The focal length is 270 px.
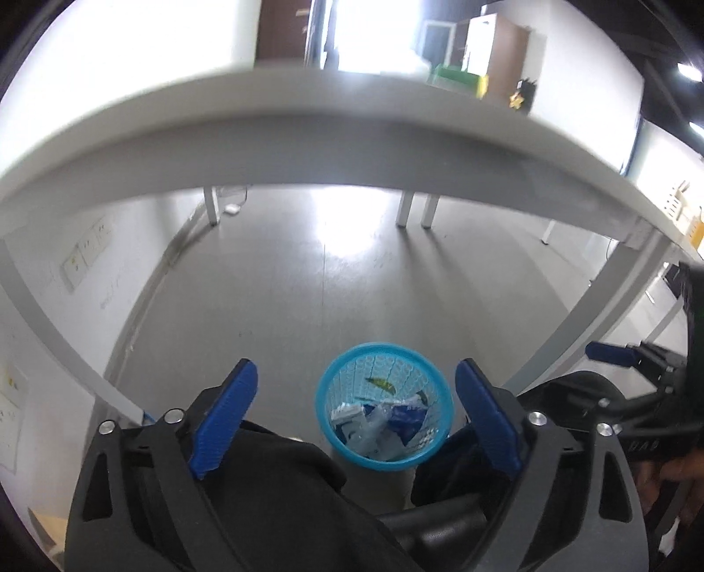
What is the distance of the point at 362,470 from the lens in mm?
561

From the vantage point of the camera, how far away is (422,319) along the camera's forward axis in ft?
3.094

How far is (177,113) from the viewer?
0.082 m

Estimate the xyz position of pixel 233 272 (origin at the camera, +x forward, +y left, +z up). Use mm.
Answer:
(1002, 488, 73)

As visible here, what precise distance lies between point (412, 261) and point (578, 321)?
861 mm

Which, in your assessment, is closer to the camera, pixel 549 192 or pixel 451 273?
pixel 549 192

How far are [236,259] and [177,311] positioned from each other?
0.343 meters

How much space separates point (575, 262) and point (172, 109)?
7.257 feet

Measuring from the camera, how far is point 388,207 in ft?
5.004

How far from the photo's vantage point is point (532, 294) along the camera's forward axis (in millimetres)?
1131

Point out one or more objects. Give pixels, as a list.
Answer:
- light blue mesh wastebasket [335, 423]

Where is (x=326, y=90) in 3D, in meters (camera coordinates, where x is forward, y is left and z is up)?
(0.089, 0.012, 0.083)

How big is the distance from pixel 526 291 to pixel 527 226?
2.876 feet

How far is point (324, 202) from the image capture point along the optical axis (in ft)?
4.899

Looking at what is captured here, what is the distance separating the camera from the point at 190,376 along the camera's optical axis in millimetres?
668

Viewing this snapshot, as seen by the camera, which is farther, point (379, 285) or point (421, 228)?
point (421, 228)

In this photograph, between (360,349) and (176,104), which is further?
(360,349)

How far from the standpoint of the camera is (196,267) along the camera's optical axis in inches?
39.18
